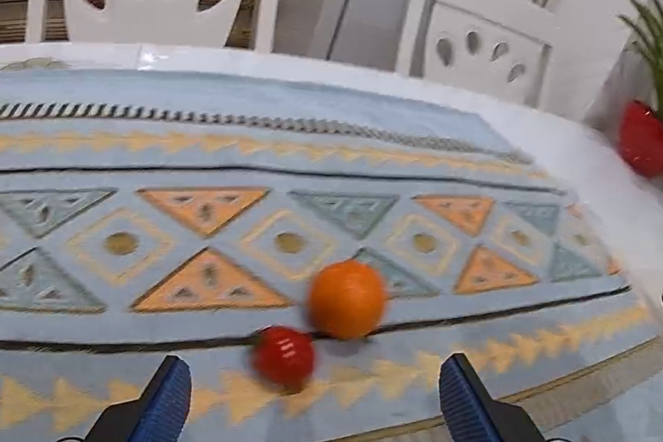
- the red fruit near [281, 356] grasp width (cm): 3.0
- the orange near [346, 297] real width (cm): 3.8
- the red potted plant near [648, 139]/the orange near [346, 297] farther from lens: red potted plant
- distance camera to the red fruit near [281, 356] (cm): 19.8
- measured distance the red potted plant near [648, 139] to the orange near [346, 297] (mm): 755
